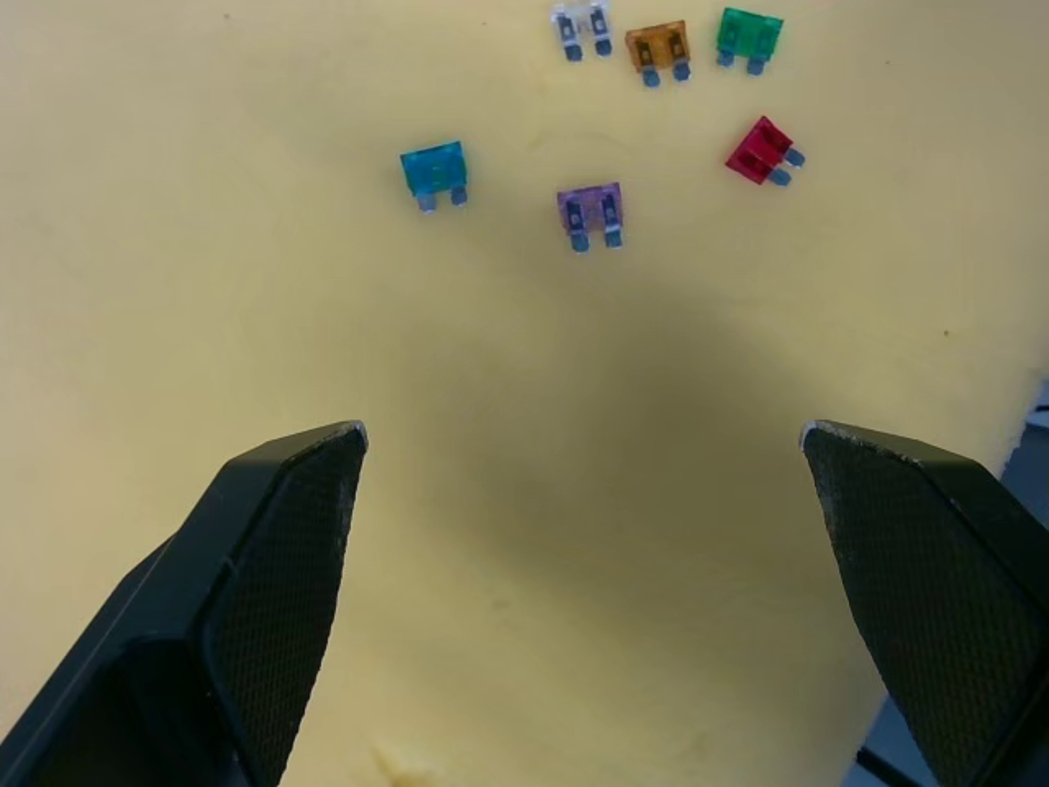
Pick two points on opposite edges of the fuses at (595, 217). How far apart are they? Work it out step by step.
True size ≈ 1.7 cm
Edge pixels: (563, 221), (621, 214)
Size in pixels = √((621 − 563)² + (221 − 214)²) = 58 px
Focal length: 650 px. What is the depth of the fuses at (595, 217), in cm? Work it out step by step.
Depth = focal length × true size ÷ size in pixels = 650 × 1.7 ÷ 58 = 19.1 cm
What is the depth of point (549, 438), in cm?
17.3
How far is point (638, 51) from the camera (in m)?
0.200
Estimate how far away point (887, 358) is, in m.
0.177
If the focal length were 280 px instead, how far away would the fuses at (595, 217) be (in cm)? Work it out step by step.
Depth = focal length × true size ÷ size in pixels = 280 × 1.7 ÷ 58 = 8.2 cm
